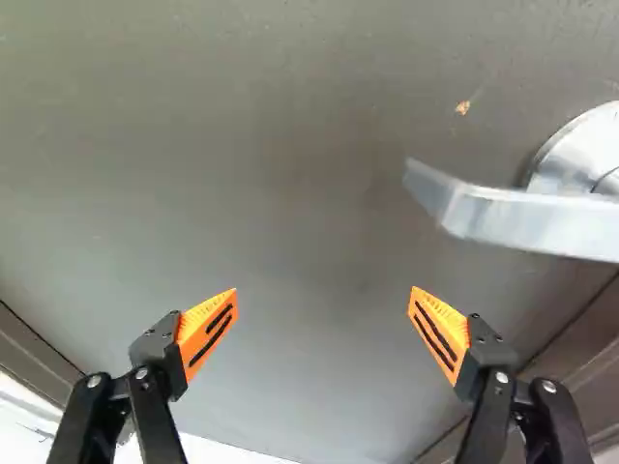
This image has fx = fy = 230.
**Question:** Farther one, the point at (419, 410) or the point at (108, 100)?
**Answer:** I think the point at (419, 410).

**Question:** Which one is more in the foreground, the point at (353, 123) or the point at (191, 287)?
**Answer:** Should be the point at (353, 123).

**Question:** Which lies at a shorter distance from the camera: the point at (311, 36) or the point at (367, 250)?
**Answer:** The point at (311, 36), I think.

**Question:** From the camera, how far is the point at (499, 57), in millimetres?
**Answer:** I'd estimate 116 mm.

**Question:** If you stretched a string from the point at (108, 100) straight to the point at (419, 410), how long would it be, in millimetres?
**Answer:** 506 mm or so.

